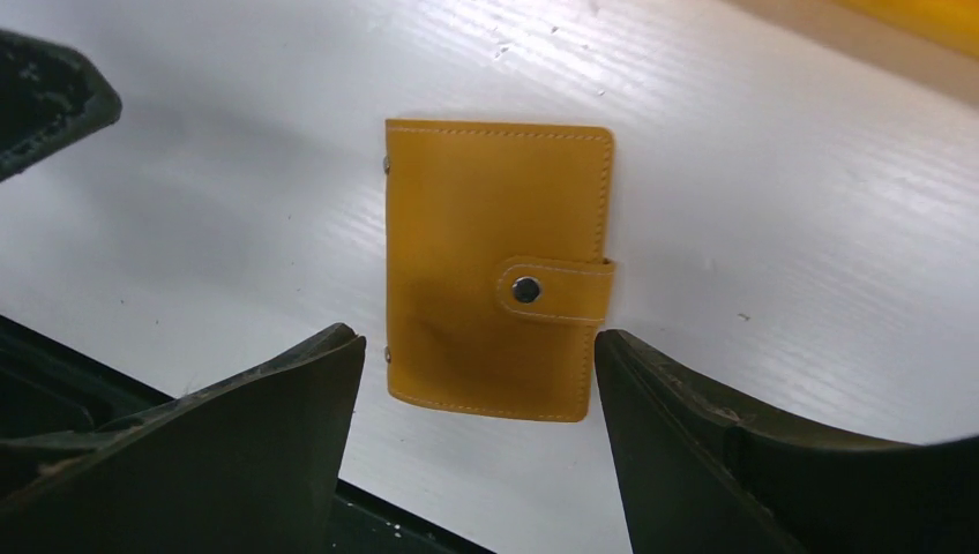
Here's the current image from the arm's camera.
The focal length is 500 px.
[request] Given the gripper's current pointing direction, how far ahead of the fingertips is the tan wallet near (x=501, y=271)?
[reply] The tan wallet near (x=501, y=271) is 1.1 inches ahead.
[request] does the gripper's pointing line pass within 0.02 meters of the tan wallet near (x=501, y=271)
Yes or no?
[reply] Yes
